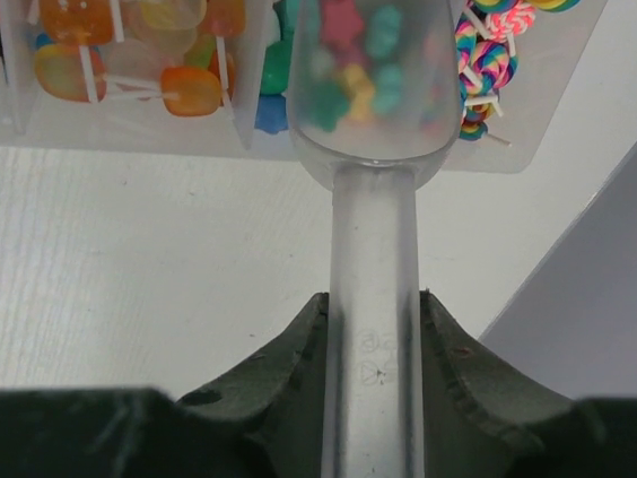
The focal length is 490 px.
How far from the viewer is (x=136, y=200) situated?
252 millimetres

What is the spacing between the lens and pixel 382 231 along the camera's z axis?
0.13m

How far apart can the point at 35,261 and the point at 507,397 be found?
0.822 ft

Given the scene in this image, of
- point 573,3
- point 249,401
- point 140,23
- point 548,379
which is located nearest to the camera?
point 249,401

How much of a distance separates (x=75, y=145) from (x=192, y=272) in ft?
0.32

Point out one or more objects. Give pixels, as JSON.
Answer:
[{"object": "clear plastic scoop", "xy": [374, 137]}]

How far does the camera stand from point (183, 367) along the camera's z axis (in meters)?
0.34

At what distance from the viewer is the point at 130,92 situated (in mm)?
196

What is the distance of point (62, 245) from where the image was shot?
0.838 ft

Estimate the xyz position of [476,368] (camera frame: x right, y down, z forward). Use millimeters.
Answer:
(28, 23, 83)

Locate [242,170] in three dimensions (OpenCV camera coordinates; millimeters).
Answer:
(-39, -36, 259)

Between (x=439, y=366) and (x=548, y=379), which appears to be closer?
(x=439, y=366)

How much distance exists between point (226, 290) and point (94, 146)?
118 millimetres

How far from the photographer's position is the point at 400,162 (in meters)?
0.13

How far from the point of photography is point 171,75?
0.632ft

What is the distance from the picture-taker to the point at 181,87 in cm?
19.6

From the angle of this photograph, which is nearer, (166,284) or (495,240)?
(166,284)

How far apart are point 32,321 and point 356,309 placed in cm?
22.3
